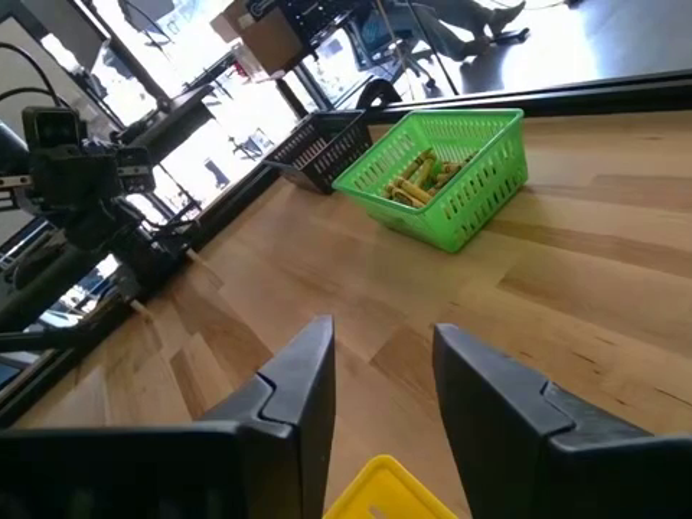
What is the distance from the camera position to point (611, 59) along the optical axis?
2120 mm

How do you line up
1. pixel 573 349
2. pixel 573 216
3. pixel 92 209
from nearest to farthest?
pixel 573 349 < pixel 573 216 < pixel 92 209

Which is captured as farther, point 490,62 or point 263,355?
point 490,62

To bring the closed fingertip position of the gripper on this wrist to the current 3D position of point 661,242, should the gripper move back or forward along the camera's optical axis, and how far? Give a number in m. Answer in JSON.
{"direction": "forward", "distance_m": 0.149}

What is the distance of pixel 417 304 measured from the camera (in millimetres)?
340

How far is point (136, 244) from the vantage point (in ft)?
2.212

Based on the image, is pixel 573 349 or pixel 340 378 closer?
pixel 573 349

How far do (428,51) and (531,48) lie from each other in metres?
0.624

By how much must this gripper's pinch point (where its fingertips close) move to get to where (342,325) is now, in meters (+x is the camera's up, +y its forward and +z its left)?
(-0.034, 0.266, 0.015)

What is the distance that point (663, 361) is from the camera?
21.2 cm

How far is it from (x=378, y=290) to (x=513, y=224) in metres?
0.116

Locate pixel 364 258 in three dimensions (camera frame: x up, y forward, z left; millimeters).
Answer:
(1, 429, -17)

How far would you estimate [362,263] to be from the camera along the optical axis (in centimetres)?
42.4

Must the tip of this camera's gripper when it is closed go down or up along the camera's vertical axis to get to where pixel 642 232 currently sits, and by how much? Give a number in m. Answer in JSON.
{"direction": "up", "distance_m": 0.034}

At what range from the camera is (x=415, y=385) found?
11.29 inches

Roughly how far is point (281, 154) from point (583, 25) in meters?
2.586

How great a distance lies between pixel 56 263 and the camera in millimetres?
1004

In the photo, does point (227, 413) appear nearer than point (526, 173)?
Yes

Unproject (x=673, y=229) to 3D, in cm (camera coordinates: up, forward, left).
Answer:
(1.7, 25.9, -18.5)

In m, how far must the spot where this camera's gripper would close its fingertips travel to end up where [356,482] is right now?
0.109

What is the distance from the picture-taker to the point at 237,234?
2.221 ft

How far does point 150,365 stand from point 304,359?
19.77 inches

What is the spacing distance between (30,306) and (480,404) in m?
1.143

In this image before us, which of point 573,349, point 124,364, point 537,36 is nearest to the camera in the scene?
point 573,349

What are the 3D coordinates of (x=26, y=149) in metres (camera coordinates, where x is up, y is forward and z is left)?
(0.126, 0.535, 0.366)

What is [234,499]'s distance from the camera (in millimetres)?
38

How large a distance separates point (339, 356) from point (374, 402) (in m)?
0.060
